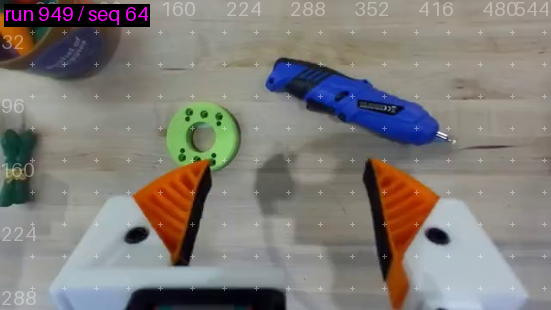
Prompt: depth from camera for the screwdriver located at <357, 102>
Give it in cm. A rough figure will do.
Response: 35 centimeters.

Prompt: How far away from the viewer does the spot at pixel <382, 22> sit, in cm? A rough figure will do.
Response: 40 centimeters.

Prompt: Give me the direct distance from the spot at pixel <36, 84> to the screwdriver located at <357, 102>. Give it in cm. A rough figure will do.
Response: 43 centimeters.

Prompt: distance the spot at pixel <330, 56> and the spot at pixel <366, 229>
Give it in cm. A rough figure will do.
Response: 22 centimeters.

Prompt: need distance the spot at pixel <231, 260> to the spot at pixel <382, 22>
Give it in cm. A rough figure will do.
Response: 36 centimeters.

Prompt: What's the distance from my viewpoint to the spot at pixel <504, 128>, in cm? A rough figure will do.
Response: 38 centimeters.

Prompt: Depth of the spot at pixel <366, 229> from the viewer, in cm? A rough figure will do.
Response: 39 centimeters.

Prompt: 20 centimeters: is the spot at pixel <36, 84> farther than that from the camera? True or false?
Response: True.

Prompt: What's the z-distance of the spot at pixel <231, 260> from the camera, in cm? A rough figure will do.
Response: 40 centimeters.

